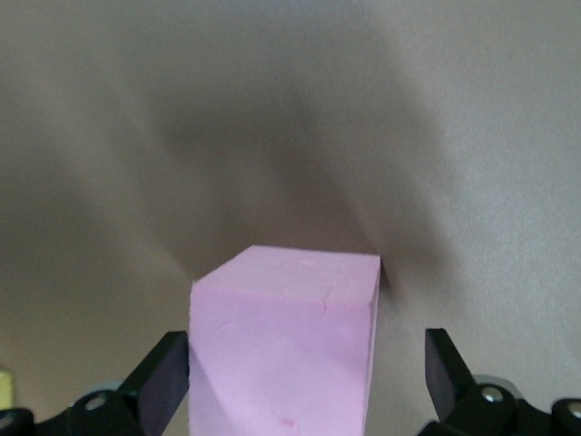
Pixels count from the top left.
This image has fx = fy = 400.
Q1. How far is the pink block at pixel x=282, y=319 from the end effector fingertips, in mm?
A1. Approx. 40 mm

